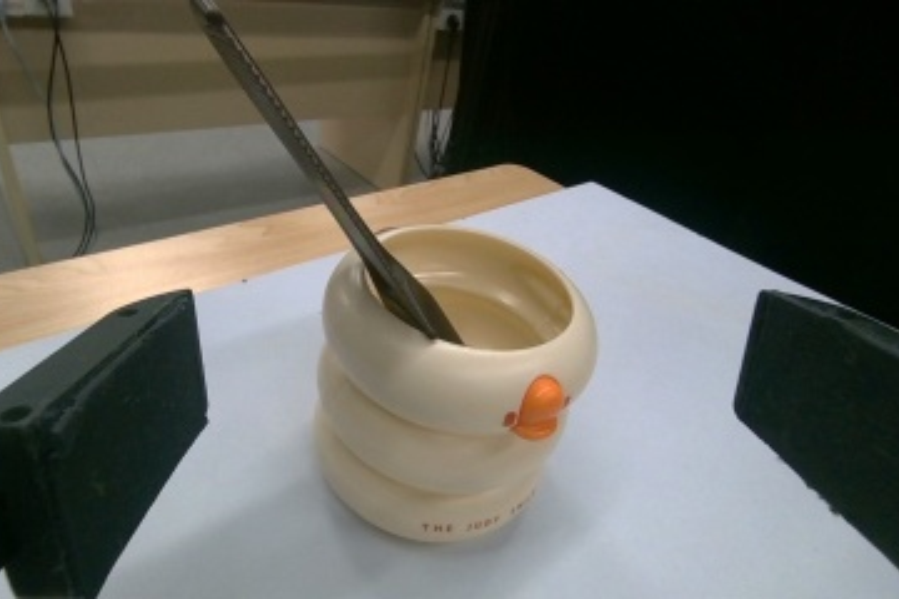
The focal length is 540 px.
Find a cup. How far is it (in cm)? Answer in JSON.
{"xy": [440, 410], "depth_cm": 16.9}
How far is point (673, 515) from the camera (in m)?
0.25
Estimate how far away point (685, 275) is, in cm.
43.3
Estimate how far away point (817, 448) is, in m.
0.08
